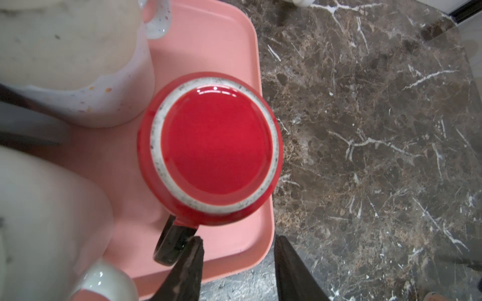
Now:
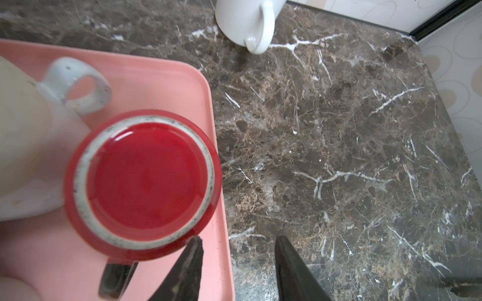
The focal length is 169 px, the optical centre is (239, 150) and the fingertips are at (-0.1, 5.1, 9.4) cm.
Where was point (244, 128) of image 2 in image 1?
[284, 81]
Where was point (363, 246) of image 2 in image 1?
[388, 212]
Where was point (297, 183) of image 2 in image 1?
[330, 142]
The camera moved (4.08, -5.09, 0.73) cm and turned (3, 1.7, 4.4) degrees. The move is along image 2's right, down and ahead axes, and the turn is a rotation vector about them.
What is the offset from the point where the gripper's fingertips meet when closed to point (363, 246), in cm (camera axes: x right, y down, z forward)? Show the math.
Same point in image 1: (388, 212)
Lens distortion: small
Corrected for the turn = (388, 212) rotated by (-3, -1.7, -4.4) degrees = (387, 209)
Disparity in y = 209 − 246 = -37 px
Pixels from centre = 209 − 150 = 59 px
Depth = (focal length × move down − pixels from centre × move ahead) / disparity = (169 × (-5.09) − 59 × 0.73) / (-37) = (-860.21 − 43.07) / (-37) = -903.28 / (-37) = 24.4 cm
Right of the camera ≈ 18.1 cm
Down from the camera ≈ 13.1 cm
From the fingertips = (right, down, depth) − fingertips = (18.1, 13.1, 24.4) − (-0.1, 5.1, 9.4) = (18.2, 8.0, 15.0) cm
Between the fingers? no
